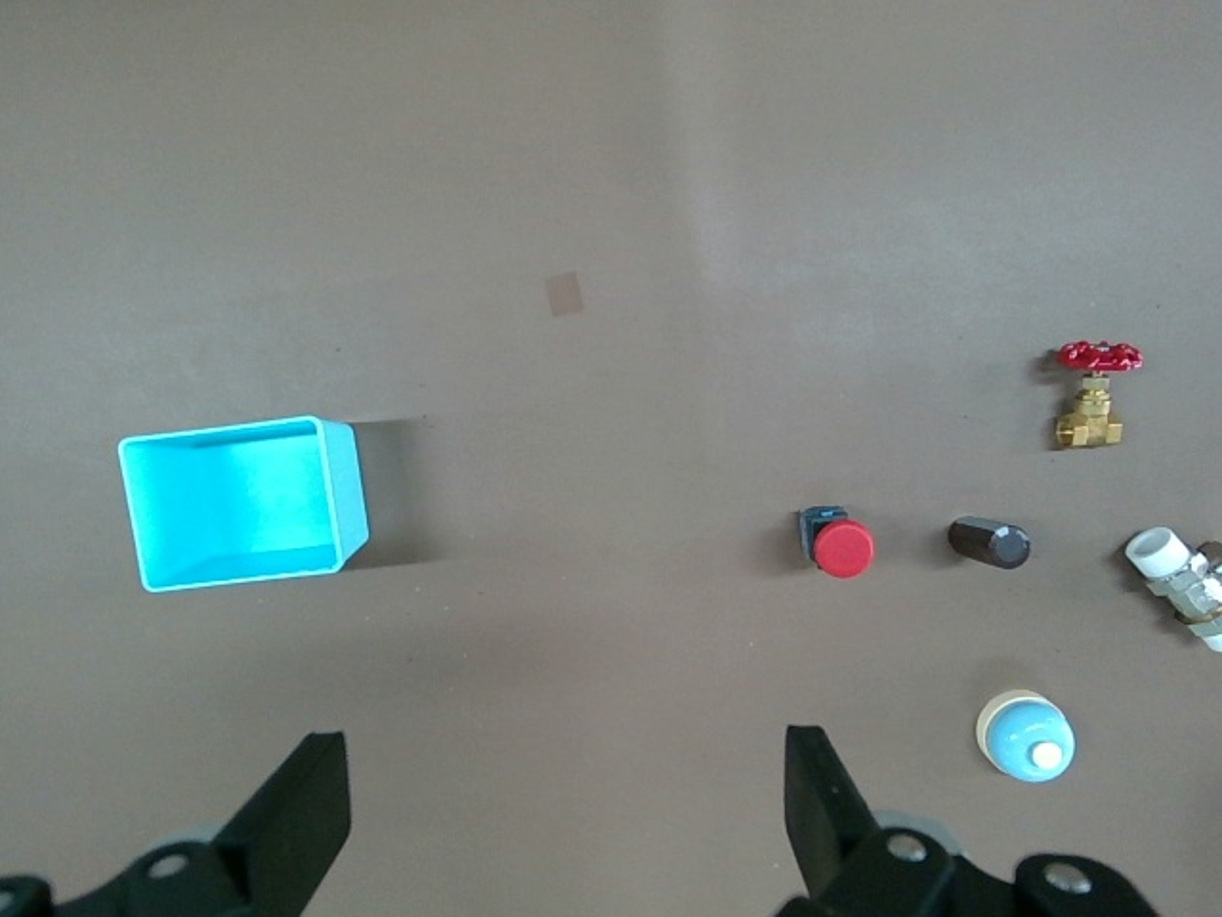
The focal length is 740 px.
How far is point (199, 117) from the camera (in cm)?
54.5
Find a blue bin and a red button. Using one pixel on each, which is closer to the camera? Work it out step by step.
Blue bin: pixel (249, 501), depth ≈ 57.3 cm
Red button: pixel (842, 543), depth ≈ 48.0 cm
Depths: 48.0 < 57.3
Closer: red button
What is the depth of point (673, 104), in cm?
53.0
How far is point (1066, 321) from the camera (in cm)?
53.2
